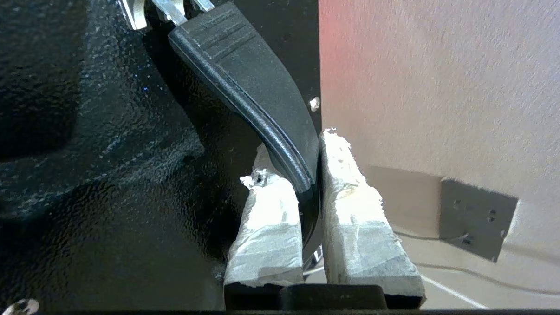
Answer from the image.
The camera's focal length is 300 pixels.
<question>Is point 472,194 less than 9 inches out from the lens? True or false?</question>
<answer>False</answer>
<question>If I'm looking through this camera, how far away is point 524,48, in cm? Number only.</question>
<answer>26.6</answer>
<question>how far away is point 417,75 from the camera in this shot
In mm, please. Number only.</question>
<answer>343</answer>
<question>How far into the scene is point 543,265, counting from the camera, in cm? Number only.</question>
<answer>44.1</answer>
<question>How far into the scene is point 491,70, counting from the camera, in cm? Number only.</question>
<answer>29.4</answer>
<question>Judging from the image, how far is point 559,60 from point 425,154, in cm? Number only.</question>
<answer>18.5</answer>
